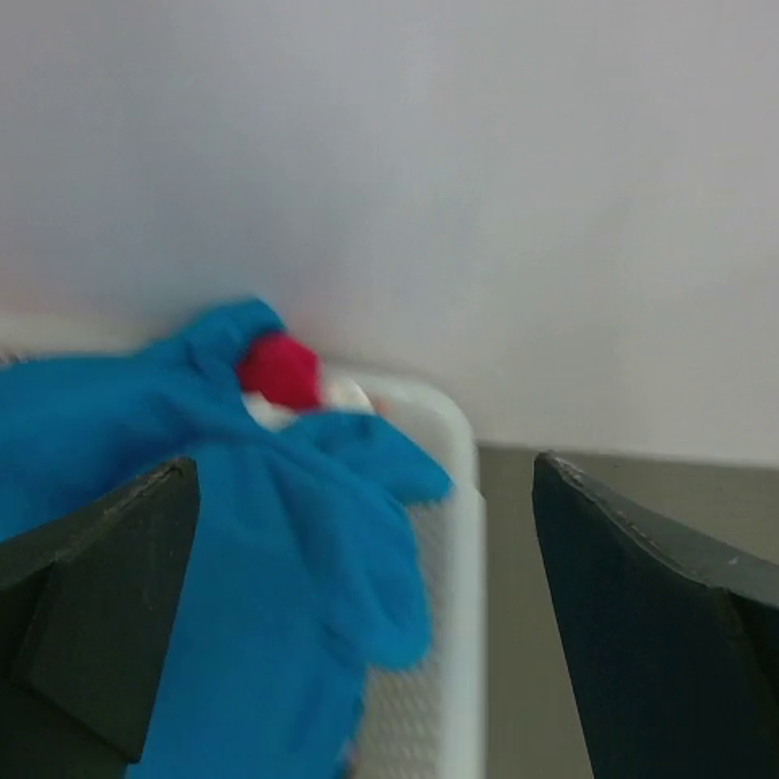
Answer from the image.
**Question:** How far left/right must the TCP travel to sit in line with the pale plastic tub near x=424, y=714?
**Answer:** 0.030 m right

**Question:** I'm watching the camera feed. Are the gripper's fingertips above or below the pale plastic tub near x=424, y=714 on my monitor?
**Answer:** above

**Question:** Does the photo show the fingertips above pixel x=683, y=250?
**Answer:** no

